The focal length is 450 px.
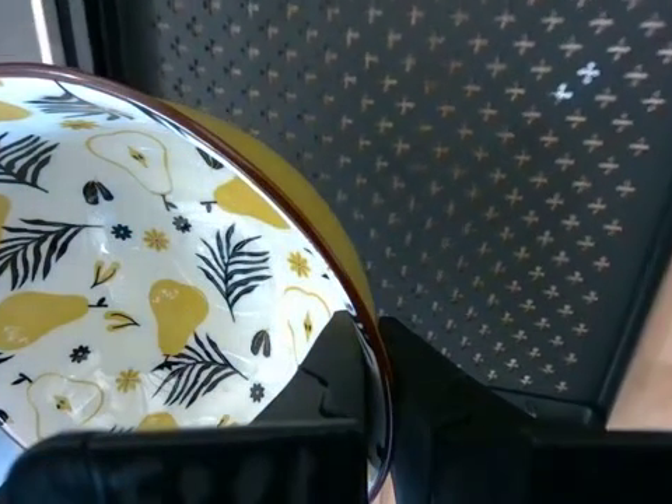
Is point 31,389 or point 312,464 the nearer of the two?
point 312,464

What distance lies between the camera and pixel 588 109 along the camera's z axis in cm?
16.7

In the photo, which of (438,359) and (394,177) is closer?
(438,359)

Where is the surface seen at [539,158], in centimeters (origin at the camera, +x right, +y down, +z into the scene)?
(7.9, -3.6, 17.7)

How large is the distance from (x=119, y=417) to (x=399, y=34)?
0.166 metres

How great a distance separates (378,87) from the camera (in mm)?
179

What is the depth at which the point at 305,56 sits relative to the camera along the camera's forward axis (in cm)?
18.0

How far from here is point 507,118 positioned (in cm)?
17.4

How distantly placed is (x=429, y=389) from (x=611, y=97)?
0.489ft

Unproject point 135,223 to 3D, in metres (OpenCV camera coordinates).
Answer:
(-0.062, -0.009, 0.139)

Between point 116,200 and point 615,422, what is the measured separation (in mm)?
238

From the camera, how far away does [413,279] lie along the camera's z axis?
20.8 cm

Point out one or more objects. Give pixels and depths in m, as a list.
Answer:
- patterned bowl (91,240): 0.139 m

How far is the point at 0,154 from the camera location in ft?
0.353

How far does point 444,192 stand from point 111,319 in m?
0.135

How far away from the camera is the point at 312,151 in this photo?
195 mm

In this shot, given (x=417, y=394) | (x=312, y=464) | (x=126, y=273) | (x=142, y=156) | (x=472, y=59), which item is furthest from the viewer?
(x=472, y=59)

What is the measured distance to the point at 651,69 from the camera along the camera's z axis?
0.517 ft
